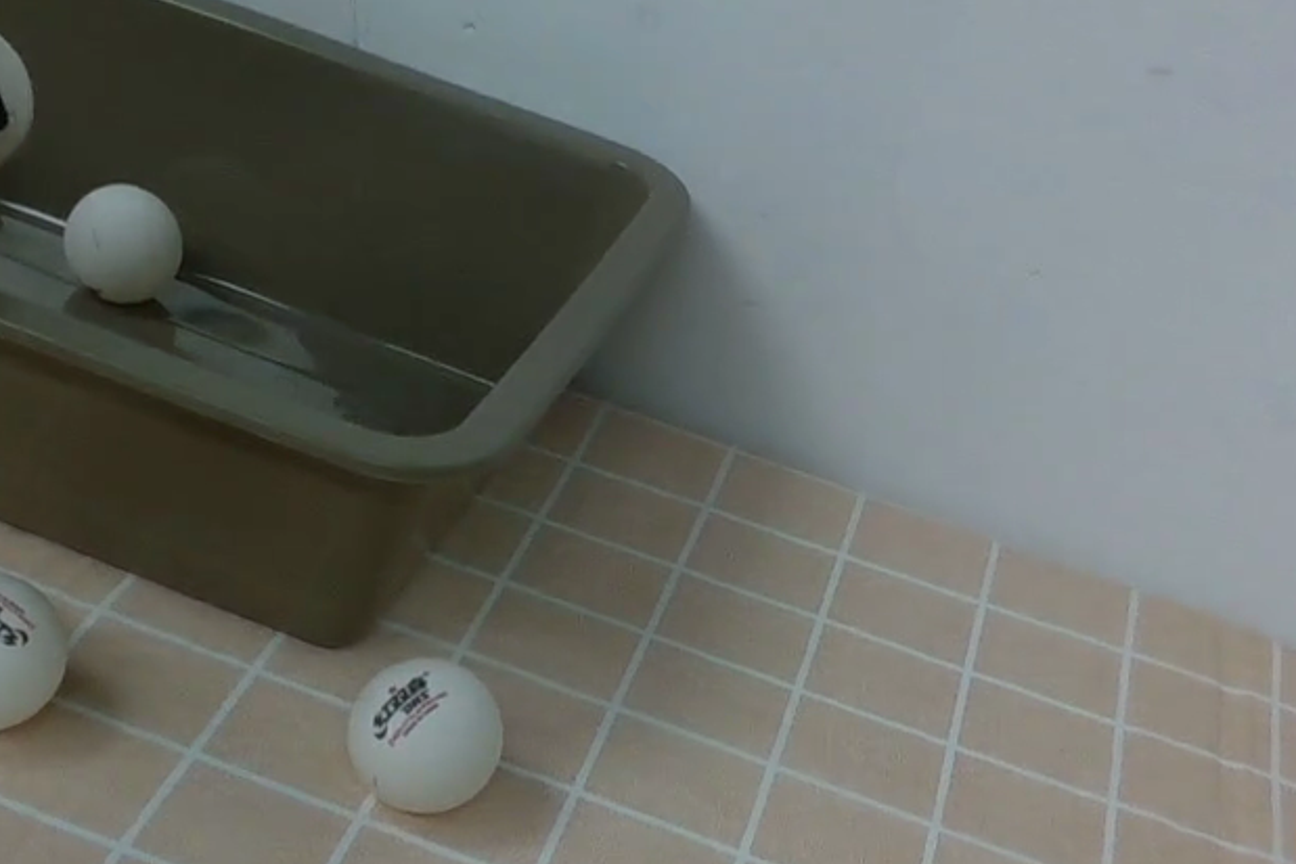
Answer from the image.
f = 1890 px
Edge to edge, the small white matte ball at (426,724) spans 0.039 meters.
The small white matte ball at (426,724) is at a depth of 0.472 meters.
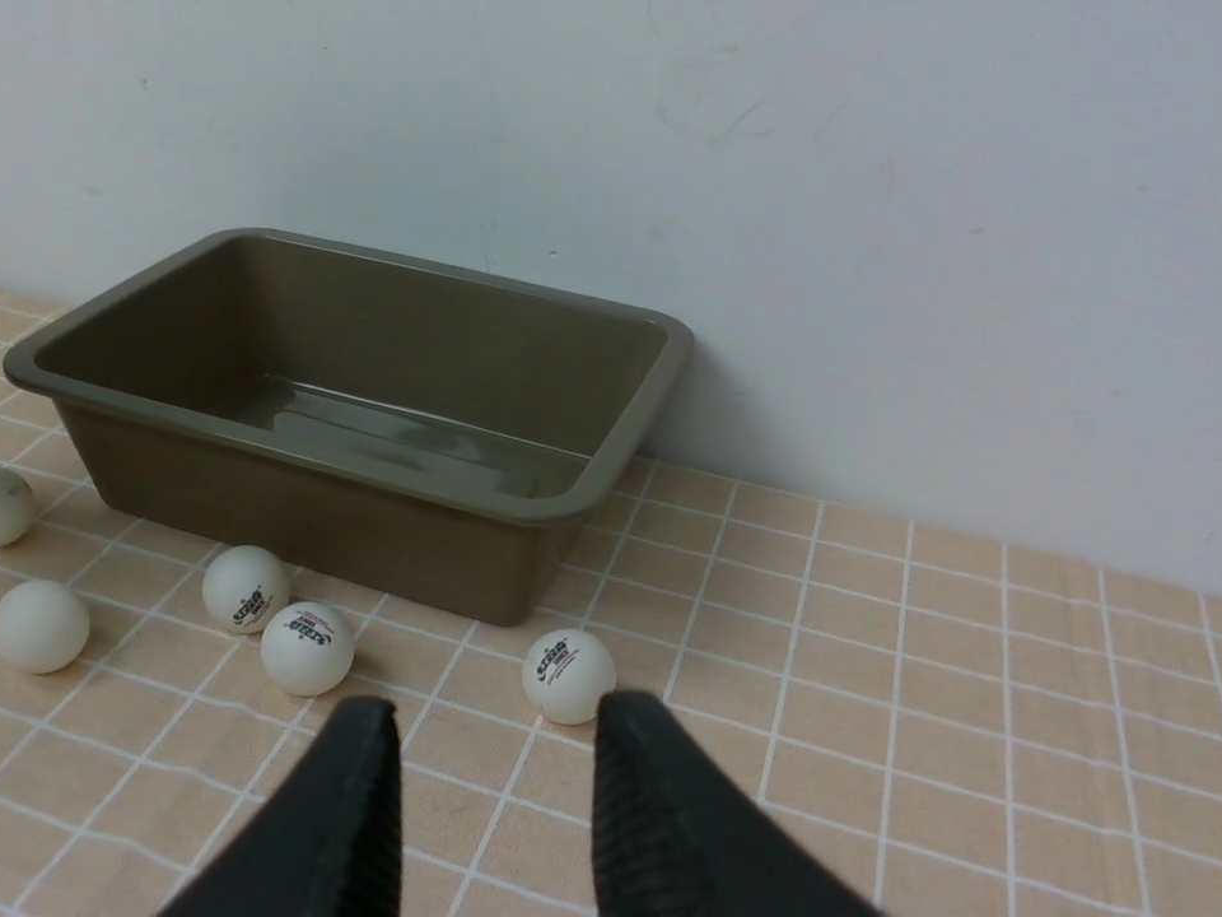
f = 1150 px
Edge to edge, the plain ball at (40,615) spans 0.039 meters.
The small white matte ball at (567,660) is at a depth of 0.480 meters.
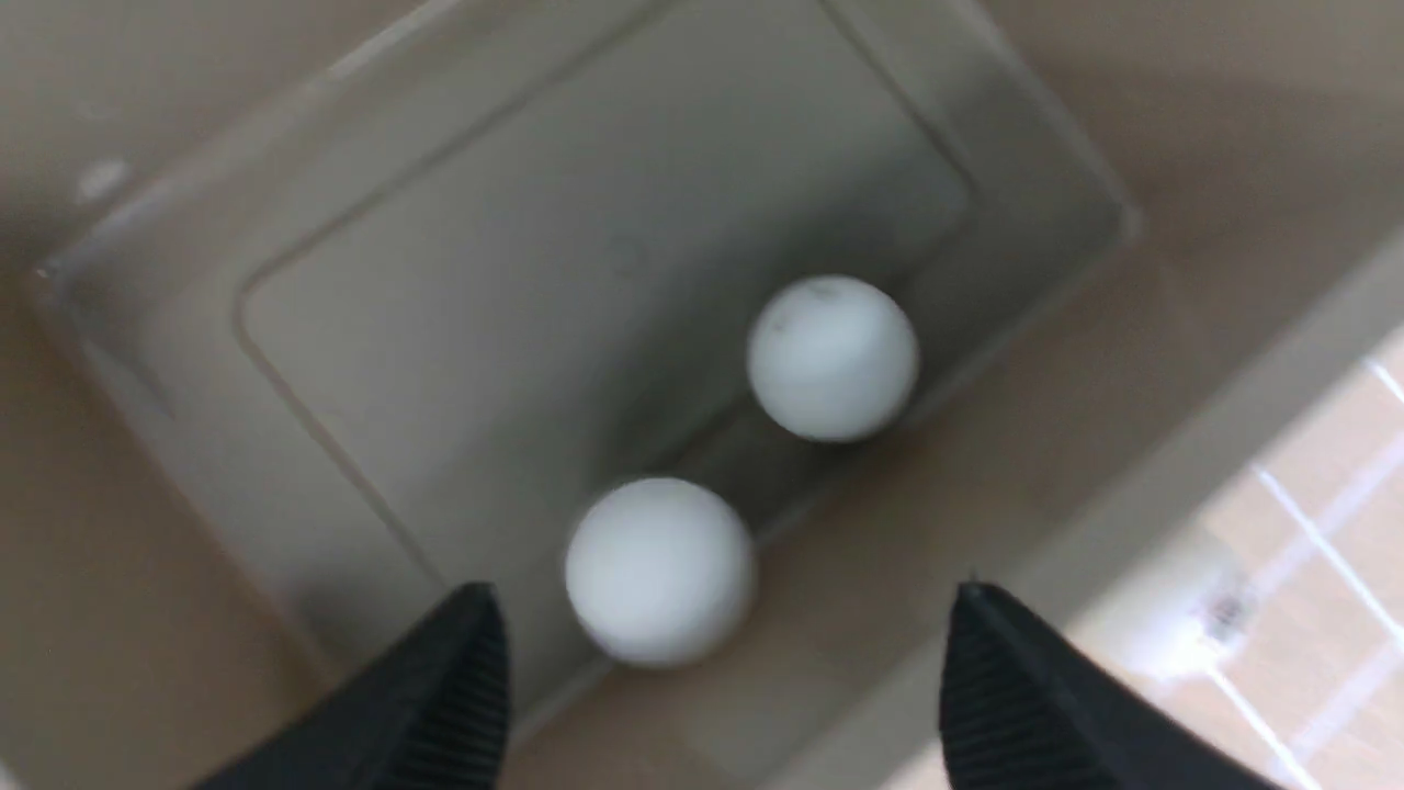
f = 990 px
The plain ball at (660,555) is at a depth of 0.216 meters.
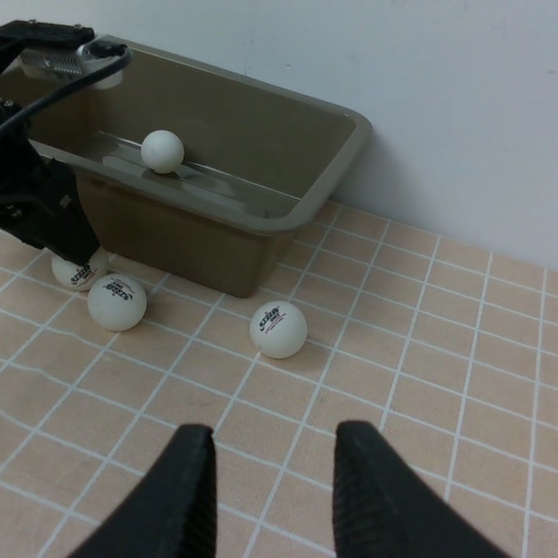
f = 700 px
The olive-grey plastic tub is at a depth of 0.487 meters.
